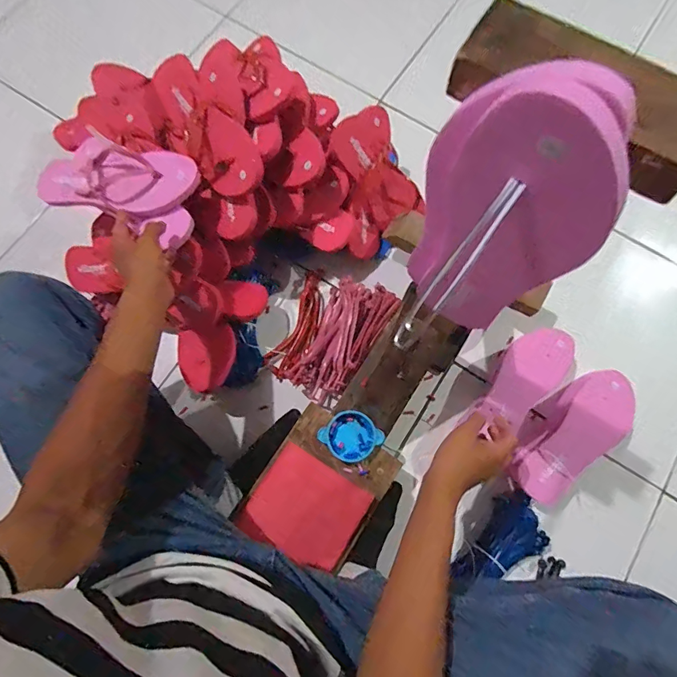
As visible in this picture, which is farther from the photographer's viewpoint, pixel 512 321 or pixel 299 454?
pixel 512 321

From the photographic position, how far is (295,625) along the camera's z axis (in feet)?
1.290

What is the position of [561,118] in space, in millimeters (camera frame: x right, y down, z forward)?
(106, -104, 200)

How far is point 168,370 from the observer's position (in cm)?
70.9

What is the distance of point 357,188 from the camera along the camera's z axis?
0.696 m

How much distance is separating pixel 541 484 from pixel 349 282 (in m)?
0.434

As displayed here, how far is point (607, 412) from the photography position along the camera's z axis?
25.57 inches

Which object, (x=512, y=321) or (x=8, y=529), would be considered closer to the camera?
(x=8, y=529)

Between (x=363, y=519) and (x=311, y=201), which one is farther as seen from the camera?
(x=311, y=201)

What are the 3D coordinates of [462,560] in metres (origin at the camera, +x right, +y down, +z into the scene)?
(0.192, 0.345, 0.657)

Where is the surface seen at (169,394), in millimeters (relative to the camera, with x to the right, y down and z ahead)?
(-285, 94, 716)

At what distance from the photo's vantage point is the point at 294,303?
2.555ft

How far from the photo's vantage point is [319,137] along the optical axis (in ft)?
2.099

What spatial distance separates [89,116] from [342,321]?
56.5cm

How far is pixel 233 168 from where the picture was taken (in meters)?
0.594

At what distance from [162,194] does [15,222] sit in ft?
1.574

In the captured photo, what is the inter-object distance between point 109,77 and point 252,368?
55.8 centimetres

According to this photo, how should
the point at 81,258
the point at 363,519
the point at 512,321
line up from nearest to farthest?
the point at 363,519
the point at 81,258
the point at 512,321

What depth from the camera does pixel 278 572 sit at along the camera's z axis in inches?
17.23

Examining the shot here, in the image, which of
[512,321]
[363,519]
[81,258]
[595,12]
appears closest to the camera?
[363,519]

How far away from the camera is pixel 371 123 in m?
0.689

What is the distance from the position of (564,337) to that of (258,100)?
1.928 ft

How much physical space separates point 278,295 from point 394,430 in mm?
311
